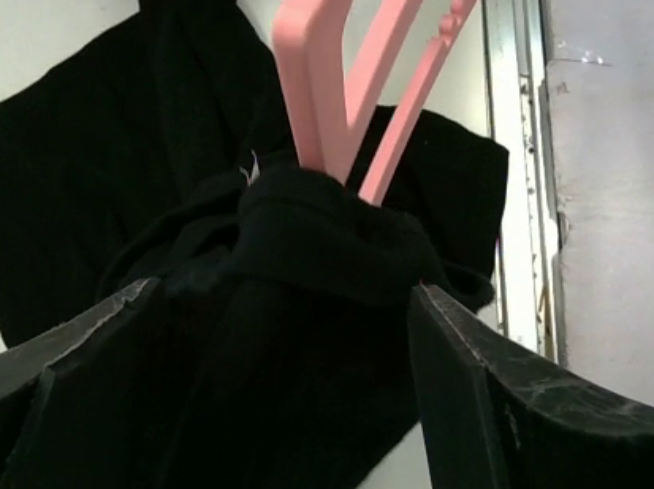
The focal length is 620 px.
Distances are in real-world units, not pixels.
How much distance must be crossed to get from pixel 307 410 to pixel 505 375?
0.073m

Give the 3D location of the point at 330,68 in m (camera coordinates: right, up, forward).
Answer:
(0.001, 0.035, 0.124)

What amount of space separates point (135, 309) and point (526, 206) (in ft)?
1.198

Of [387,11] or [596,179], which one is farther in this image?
[596,179]

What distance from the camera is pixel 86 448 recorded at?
101mm

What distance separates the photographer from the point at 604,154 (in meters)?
0.437

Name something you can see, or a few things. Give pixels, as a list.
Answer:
- hanger (317, 48)

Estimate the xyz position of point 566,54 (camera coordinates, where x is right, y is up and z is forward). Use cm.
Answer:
(17.3, 13.8, 45.0)

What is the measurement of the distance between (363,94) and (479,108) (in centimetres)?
32.2

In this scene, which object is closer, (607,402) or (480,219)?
(607,402)

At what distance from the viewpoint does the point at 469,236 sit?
17.34 inches

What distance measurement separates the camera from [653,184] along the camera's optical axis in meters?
0.429

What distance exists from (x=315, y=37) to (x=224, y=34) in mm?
398

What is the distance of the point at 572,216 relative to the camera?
435mm

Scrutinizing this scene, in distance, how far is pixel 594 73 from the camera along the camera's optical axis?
1.460 feet

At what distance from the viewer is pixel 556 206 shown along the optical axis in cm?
43.9

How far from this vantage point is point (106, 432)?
11.0 centimetres

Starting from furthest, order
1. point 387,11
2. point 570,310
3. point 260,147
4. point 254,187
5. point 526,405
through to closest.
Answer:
point 260,147, point 570,310, point 387,11, point 254,187, point 526,405
